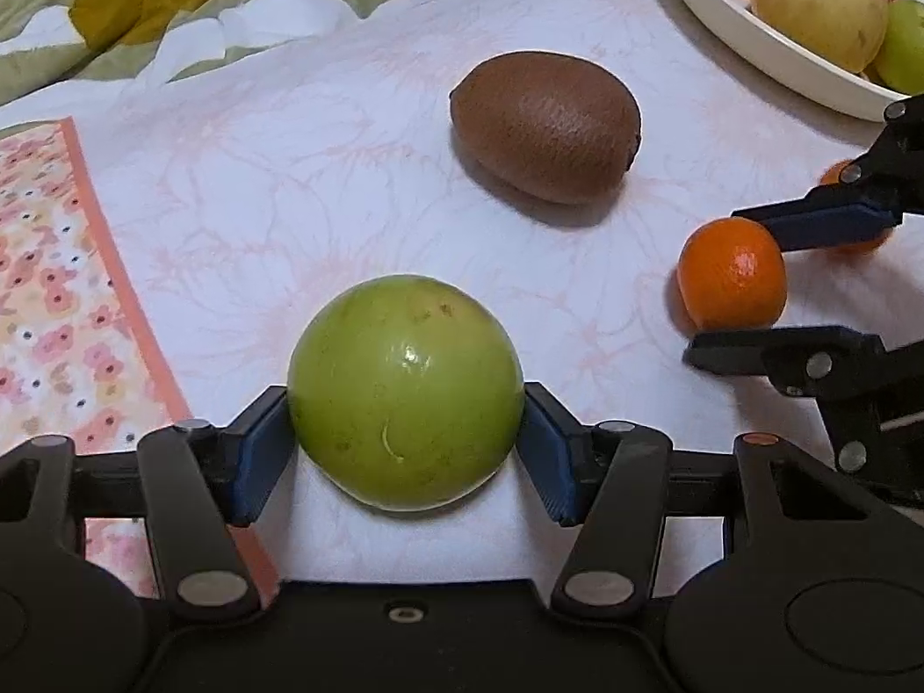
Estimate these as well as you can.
the large green fruit at x=403, y=378_width ... 4.9 cm
the kiwi at x=549, y=124_width ... 5.9 cm
the small orange at x=730, y=275 camera distance ... 16.9 cm
